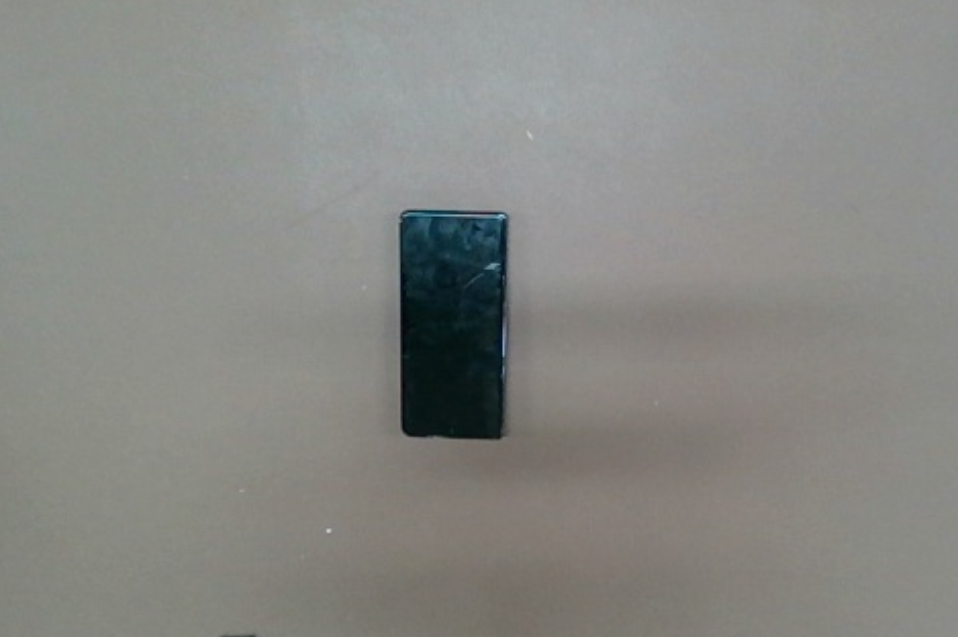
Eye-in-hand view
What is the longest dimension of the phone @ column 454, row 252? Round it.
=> ~6 in
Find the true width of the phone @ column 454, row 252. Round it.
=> ~3 in
